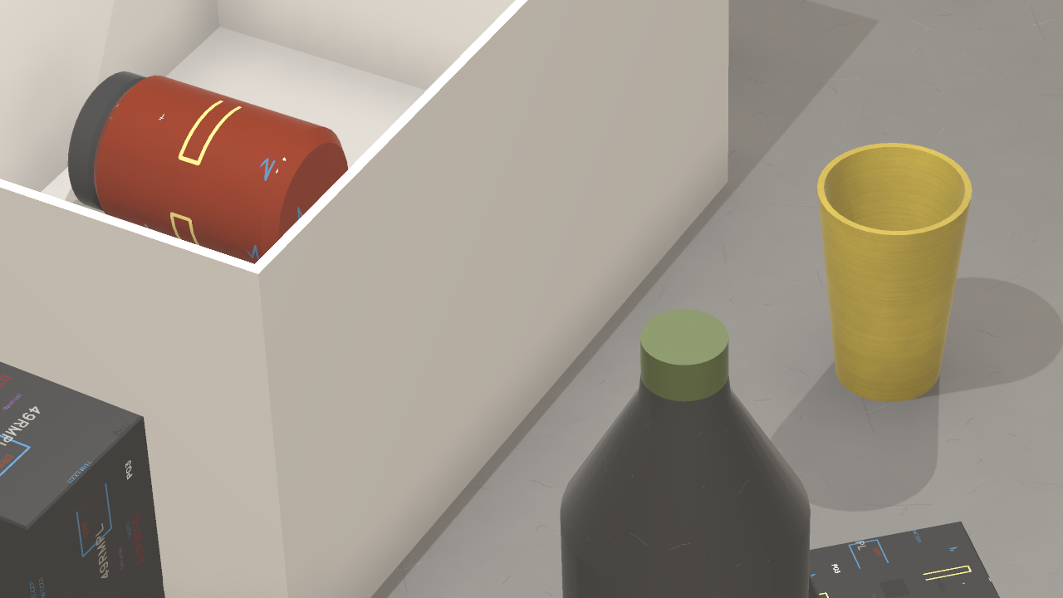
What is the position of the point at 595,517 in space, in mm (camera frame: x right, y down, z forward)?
(22, 76, 1323)

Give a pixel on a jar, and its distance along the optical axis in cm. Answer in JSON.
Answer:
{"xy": [198, 164], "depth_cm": 179.7}

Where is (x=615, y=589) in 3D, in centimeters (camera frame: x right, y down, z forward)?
(2.9, 10.0, 132.0)

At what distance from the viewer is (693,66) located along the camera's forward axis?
5.920 feet

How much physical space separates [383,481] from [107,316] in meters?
0.159

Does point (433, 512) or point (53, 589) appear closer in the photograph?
point (53, 589)

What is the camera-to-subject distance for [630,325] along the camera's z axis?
1.799 metres

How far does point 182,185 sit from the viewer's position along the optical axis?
180.0 cm

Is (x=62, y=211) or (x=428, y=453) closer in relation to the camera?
(x=62, y=211)

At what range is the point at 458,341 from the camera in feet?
5.448

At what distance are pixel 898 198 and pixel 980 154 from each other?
0.545 feet

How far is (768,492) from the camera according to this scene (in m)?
1.319

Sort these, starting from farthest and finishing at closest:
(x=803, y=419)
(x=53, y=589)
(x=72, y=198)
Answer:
(x=72, y=198) → (x=803, y=419) → (x=53, y=589)

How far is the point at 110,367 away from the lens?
5.110 ft

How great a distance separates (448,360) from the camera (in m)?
1.656

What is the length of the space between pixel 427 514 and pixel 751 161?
0.310 meters

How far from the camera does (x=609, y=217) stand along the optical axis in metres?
1.767

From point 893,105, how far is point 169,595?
19.97 inches
